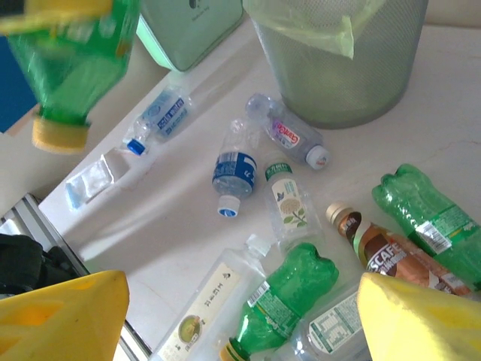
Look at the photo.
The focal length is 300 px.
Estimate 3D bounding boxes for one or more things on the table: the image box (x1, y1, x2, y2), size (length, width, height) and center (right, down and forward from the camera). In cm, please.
- clear bottle with beige label: [264, 151, 324, 254], [15.4, 5.4, 6.3], [6.5, 2.7, 40.4] cm
- clear bottle with blue label: [213, 120, 260, 217], [16.7, 5.9, 6.3], [0.1, -2.0, 46.2] cm
- soda water bottle: [246, 94, 331, 170], [17.5, 5.5, 5.2], [7.3, -7.3, 47.5] cm

